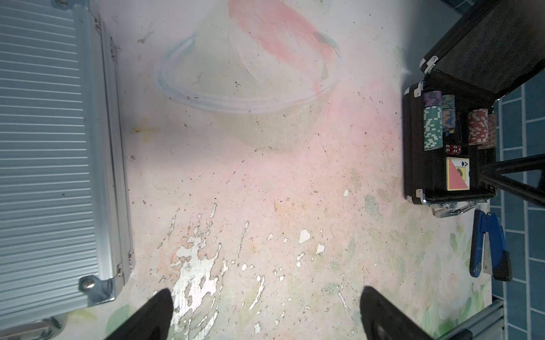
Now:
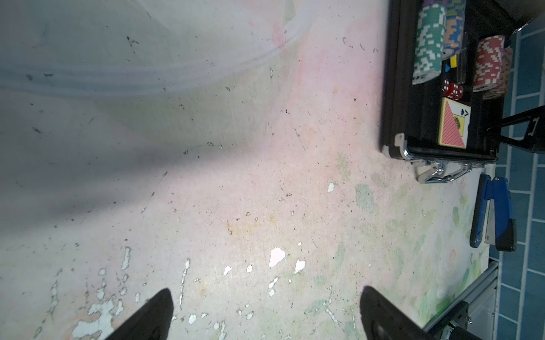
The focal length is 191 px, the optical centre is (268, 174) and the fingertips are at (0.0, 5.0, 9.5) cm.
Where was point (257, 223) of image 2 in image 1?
[293, 207]
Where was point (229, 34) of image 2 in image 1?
[288, 85]
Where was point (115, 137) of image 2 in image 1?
[220, 135]
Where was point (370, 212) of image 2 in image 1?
[376, 220]
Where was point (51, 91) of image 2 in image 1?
[196, 106]
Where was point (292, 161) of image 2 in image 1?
[320, 168]
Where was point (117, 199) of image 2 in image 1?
[215, 172]
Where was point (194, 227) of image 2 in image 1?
[254, 200]
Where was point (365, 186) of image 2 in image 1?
[372, 197]
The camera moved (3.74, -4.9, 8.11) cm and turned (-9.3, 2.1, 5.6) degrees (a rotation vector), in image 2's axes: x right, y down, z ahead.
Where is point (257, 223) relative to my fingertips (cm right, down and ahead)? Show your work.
Match in image 1: (293, 207)
Lens distortion: small
With the camera's turn undone = (293, 207) rotated by (9.3, -2.1, -5.6) degrees = (287, 173)
Shift in y = 173 - 223 = -50 px
Pixels from centre = 173 - 174 = -1 px
Depth = (focal length * move down - pixels from centre * move ahead) / shift = (191 * (-4.9) - (-1) * 8.11) / (-50) = (-935.9 - (-8.11)) / (-50) = -927.79 / (-50) = 18.6 cm
Right of the camera: about -1.1 cm
Down from the camera: about 4.5 cm
Offset = (right, down, depth) - fingertips = (-1.1, 4.5, 18.6) - (0.0, 5.0, 9.5) = (-1.1, -0.5, 9.1) cm
Between the fingers? no
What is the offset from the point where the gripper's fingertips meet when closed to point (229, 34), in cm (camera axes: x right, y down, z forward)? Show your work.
Match in image 1: (288, 85)
Lens distortion: small
With the camera's turn undone = (288, 85) rotated by (9.3, -2.1, -5.6) degrees = (271, 43)
Shift in x = 271 - 229 = 42 px
Pixels from centre = 271 - 268 = 3 px
Depth = (focal length * move right - pixels from centre * move ahead) / shift = (191 * 3.74 - 3 * 8.11) / 42 = (714.34 - 24.33) / 42 = 690.01 / 42 = 16.4 cm
Right of the camera: about -3.4 cm
Down from the camera: about -11.3 cm
Offset = (right, down, depth) - fingertips = (-3.4, -11.3, 16.4) - (0.0, 5.0, 9.5) = (-3.4, -16.3, 6.9) cm
Between the fingers? no
